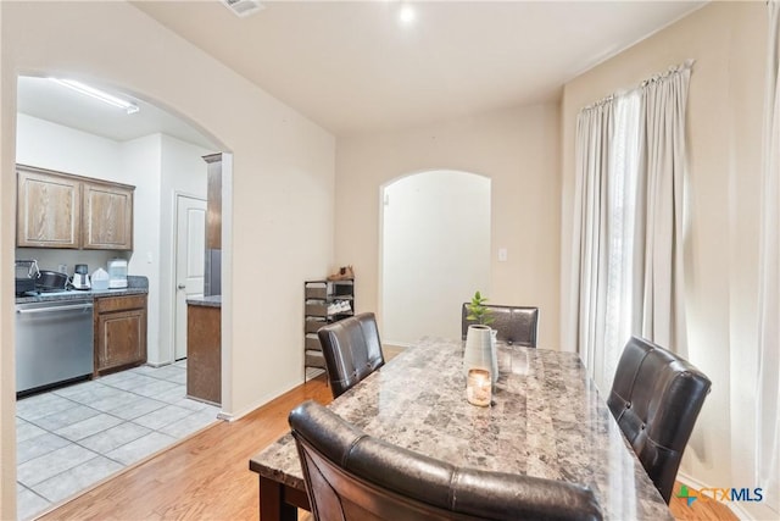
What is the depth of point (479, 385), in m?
1.195
